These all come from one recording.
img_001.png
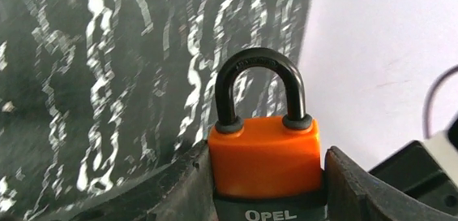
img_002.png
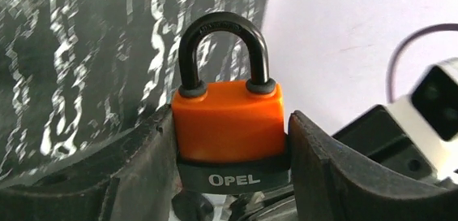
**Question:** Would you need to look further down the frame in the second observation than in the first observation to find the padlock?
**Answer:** No.

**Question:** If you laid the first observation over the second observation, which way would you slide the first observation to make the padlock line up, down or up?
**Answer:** Up.

